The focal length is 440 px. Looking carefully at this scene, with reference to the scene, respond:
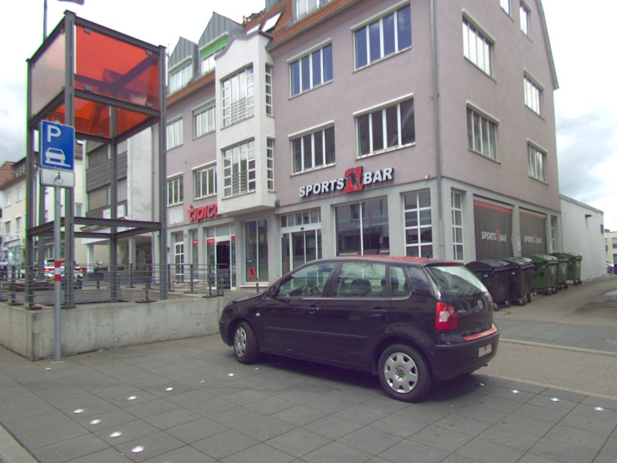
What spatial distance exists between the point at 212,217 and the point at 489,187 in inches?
488

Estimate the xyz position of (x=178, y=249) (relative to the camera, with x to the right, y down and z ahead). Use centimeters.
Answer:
(-711, 98, 2462)

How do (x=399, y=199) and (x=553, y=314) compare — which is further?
(x=399, y=199)

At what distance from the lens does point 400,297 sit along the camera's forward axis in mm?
4453

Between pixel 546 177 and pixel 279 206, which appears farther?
pixel 546 177

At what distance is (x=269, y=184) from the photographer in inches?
718

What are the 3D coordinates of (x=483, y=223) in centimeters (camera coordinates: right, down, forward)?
(600, -26, 1486)

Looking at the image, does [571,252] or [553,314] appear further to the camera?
[571,252]

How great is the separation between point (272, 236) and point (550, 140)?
14.3 m

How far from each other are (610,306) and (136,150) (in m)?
25.9

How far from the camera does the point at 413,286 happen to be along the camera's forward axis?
457cm

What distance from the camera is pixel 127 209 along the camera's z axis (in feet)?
91.4

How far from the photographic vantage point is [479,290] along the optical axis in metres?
4.50

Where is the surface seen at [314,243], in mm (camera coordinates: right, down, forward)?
(298, 523, 19877)

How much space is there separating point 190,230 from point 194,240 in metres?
0.50

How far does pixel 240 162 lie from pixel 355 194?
6.01 metres

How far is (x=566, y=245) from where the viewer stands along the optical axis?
70.6 ft

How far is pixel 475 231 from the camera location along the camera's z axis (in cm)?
1410

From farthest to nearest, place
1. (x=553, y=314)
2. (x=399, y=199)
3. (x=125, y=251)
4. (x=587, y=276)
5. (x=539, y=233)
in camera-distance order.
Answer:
(x=125, y=251), (x=587, y=276), (x=539, y=233), (x=399, y=199), (x=553, y=314)

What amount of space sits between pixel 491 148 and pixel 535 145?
453cm

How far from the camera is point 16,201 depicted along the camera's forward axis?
4481cm

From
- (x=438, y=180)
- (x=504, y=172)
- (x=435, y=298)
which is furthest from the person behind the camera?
(x=504, y=172)

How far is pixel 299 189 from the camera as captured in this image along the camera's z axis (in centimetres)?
1684
